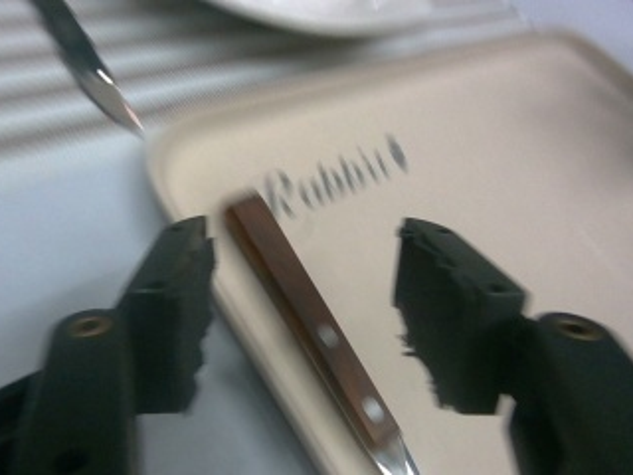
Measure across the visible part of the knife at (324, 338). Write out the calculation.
Actual span ≈ 1.4 cm
Endpoints: (305, 351), (339, 330)
Span in the image = √((339 − 305)² + (351 − 330)²) = 40 px
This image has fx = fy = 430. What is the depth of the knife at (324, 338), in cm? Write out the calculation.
Distance = focal length × actual span ÷ span in the image = 430 × 1.4 ÷ 40 = 15.1 cm
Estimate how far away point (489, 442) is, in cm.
15.3
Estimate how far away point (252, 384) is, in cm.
14.2
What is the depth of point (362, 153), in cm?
21.1
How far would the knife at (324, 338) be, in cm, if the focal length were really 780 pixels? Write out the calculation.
Distance = focal length × actual span ÷ span in the image = 780 × 1.4 ÷ 40 = 27.3 cm
